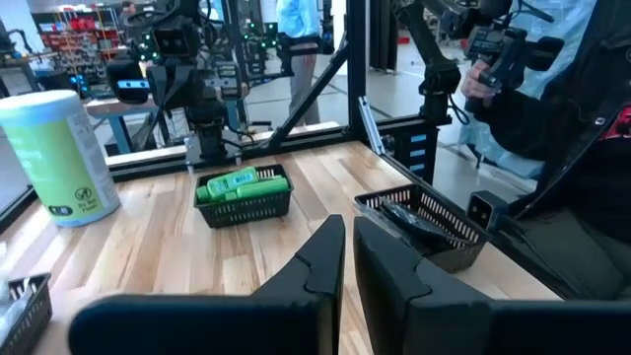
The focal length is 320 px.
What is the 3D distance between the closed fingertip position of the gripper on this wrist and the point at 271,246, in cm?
38.3

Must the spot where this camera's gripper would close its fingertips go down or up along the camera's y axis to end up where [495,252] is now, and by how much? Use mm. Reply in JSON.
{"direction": "down", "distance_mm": 78}

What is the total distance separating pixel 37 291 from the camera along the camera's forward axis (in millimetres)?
354

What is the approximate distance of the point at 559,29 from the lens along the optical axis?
184.2 cm

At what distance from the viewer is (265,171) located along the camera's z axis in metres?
0.605

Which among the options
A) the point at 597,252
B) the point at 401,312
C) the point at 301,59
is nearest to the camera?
the point at 401,312

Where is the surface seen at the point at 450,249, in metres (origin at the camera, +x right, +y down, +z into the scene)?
(0.157, 0.083, 0.378)

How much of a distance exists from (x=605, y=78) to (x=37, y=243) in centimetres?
110.1

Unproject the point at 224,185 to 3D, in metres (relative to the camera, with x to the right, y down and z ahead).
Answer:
(-0.151, 0.009, 0.515)

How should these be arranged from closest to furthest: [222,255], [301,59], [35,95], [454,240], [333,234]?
[333,234]
[454,240]
[222,255]
[35,95]
[301,59]

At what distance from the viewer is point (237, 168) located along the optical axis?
2.422 feet

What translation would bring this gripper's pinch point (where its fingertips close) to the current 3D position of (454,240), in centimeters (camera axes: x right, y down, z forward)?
(15.4, 5.3, 27.3)

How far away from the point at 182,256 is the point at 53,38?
455.6cm

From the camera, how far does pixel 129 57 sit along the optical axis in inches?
18.50

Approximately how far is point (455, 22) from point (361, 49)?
20.2 centimetres

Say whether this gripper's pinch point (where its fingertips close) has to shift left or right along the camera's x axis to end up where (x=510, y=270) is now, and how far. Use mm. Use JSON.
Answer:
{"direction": "right", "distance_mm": 228}

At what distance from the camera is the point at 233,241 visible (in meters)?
0.492

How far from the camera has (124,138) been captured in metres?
1.794

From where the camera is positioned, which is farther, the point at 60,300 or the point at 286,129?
the point at 286,129

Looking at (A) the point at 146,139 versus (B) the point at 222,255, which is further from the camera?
(A) the point at 146,139

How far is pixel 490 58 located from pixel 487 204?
0.326 metres

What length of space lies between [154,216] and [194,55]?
292 millimetres

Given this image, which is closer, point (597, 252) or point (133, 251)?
point (133, 251)

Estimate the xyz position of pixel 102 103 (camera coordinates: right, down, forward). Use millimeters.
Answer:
(-1123, -402, 1646)

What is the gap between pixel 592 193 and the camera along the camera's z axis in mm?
658

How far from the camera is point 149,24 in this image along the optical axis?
0.446 meters

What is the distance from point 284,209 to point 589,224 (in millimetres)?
653
